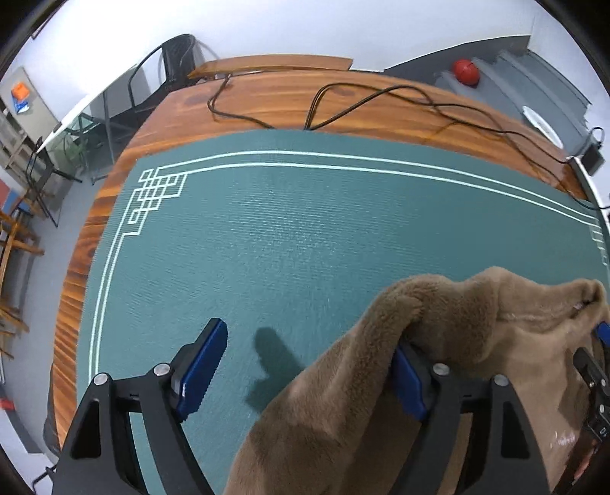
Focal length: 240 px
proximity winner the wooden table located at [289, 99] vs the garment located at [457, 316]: the garment
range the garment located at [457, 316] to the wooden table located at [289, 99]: 27.8 cm
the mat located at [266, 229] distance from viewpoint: 16.3 cm
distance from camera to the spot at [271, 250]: 15.7 cm
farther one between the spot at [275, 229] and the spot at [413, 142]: the spot at [413, 142]
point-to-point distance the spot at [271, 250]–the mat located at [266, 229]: 1.7 cm
